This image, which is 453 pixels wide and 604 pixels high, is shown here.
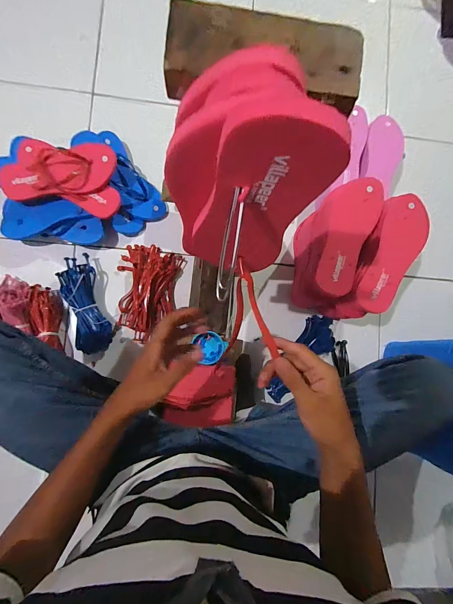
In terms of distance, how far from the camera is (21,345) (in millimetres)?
407

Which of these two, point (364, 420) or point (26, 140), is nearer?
point (364, 420)

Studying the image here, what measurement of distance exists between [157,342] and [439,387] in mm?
395

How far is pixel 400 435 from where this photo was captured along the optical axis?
1.368ft

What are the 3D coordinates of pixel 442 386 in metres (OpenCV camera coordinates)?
(0.303, 0.121, 0.415)

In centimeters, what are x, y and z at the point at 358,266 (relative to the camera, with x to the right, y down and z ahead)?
(25.8, -6.8, 59.1)

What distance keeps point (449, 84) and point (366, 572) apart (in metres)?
1.232

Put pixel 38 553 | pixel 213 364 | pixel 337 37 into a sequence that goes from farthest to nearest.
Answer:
pixel 213 364 → pixel 38 553 → pixel 337 37

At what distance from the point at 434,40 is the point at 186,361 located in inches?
46.24

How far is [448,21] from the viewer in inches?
36.13

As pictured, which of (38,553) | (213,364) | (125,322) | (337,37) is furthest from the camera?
(125,322)

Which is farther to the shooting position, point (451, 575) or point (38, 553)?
point (451, 575)

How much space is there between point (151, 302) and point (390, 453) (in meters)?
0.540

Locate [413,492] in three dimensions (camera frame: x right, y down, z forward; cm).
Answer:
(46.5, 47.8, 71.4)

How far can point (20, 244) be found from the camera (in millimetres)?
672

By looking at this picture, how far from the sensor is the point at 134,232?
2.407 ft

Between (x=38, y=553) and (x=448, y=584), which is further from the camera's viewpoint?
(x=448, y=584)

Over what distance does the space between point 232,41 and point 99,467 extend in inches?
16.79

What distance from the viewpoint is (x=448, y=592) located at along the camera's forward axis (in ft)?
2.134

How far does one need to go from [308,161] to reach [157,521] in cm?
31.5

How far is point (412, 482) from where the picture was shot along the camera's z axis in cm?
71.9

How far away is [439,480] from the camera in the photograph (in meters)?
0.710

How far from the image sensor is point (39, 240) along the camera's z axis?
67.6 cm
